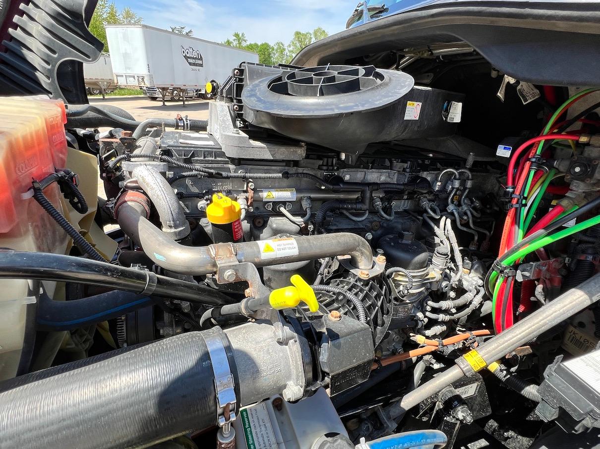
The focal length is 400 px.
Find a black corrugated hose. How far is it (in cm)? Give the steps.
Pixel: (66, 225)
Opposite edges: (33, 186), (99, 261)
Span in pixels = √((99 - 33)² + (261 - 186)²) = 100 px
Real span ≈ 14.8 cm
Depth = focal length × real span / span in pixels = 400 × 14.8 / 100 = 59.2 cm
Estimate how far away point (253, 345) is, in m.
0.52
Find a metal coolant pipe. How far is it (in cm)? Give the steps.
Pixel: (241, 249)
Opposite edges: (124, 231), (371, 257)
Span in pixels = √((371 - 124)² + (257 - 231)²) = 248 px
Real span ≈ 39.1 cm
Depth = focal length × real span / span in pixels = 400 × 39.1 / 248 = 63.1 cm
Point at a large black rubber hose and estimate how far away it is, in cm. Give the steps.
Pixel: (88, 309)
Opposite edges: (36, 319), (158, 297)
Span in pixels = √((158 - 36)² + (319 - 297)²) = 124 px
Real span ≈ 18.5 cm
Depth = focal length × real span / span in pixels = 400 × 18.5 / 124 = 59.7 cm
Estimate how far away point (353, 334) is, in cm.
56.1
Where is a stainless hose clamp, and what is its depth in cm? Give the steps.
Pixel: (220, 377)
Opposite edges: (213, 327), (228, 432)
Span in pixels = √((228 - 213)² + (432 - 327)²) = 106 px
Real span ≈ 12.5 cm
Depth = focal length × real span / span in pixels = 400 × 12.5 / 106 = 47.2 cm
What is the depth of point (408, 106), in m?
0.82
